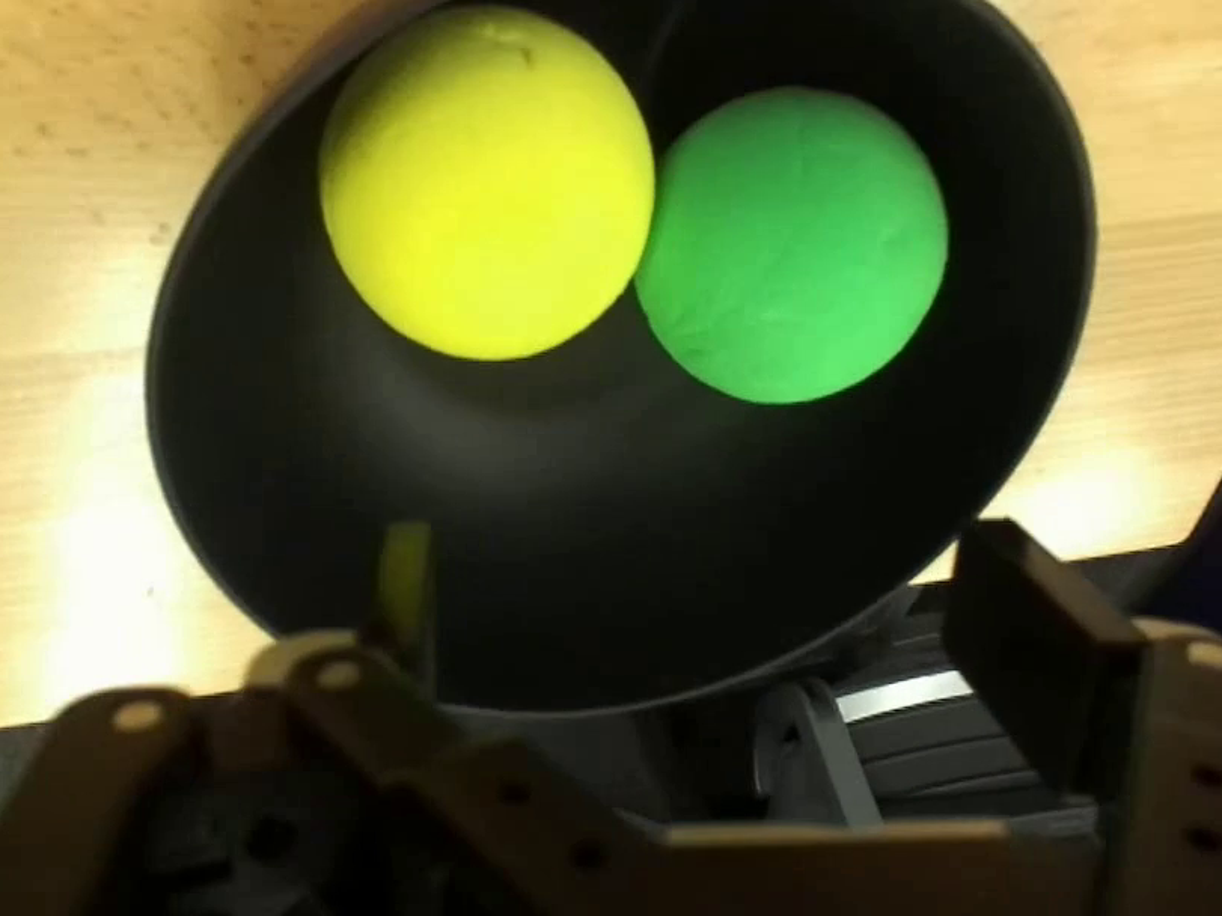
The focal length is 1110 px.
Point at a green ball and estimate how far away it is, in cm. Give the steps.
Pixel: (799, 243)
Endpoints: (759, 402), (832, 94)
Apparent span = sqrt((832 - 759)^2 + (402 - 94)^2) = 317 px
Real span: about 5.7 cm
Depth = focal length * real span / apparent span = 1110 * 5.7 / 317 = 20.0 cm
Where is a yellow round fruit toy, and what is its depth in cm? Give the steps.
Pixel: (484, 148)
Endpoints: (321, 183), (653, 183)
Apparent span = 653 - 321 = 332 px
Real span: about 5.6 cm
Depth = focal length * real span / apparent span = 1110 * 5.6 / 332 = 18.7 cm
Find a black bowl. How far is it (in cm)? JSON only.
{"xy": [678, 529], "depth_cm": 27.7}
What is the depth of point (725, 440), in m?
0.279
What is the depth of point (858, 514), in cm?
26.5
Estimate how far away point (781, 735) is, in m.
1.315
